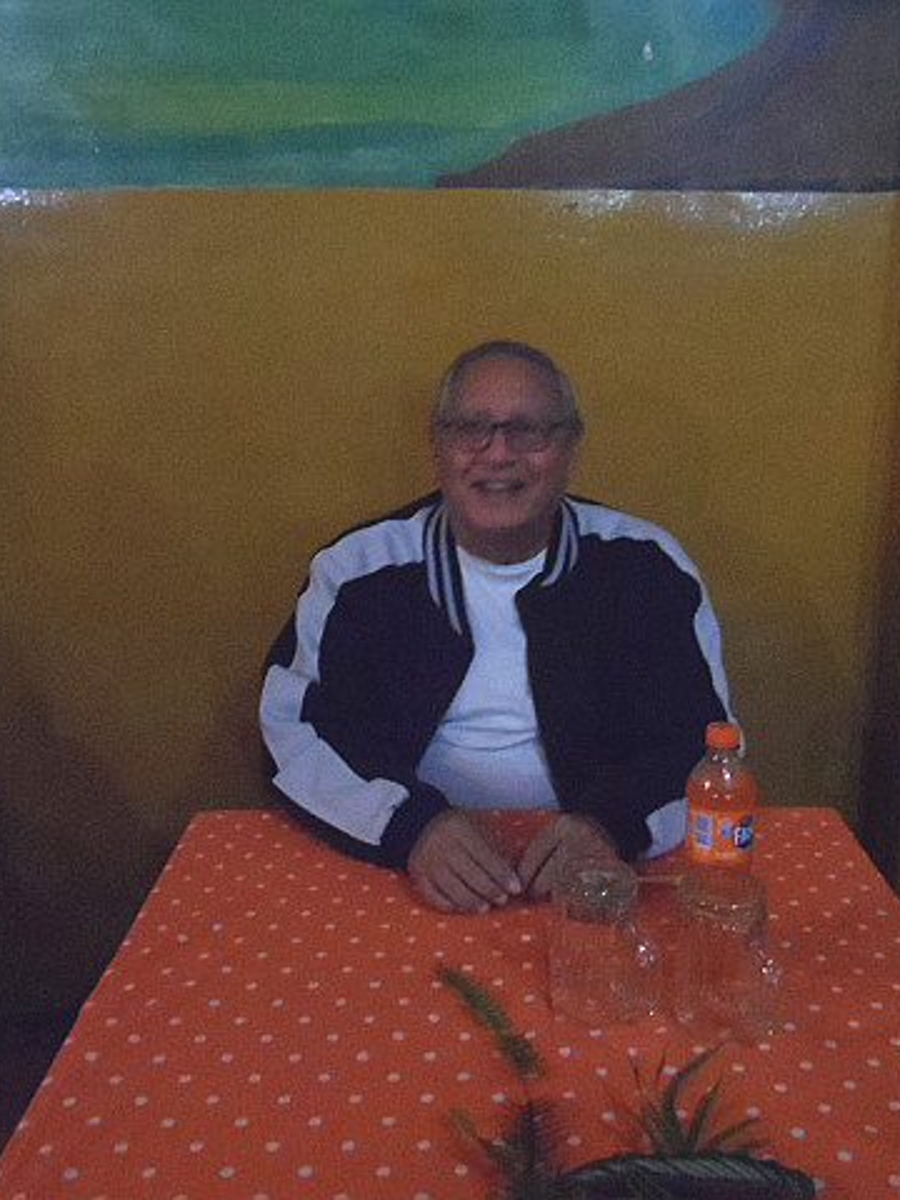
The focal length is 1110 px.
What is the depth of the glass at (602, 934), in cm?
90.9
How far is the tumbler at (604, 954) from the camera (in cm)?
90.9
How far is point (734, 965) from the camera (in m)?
0.851
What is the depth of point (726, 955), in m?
0.851
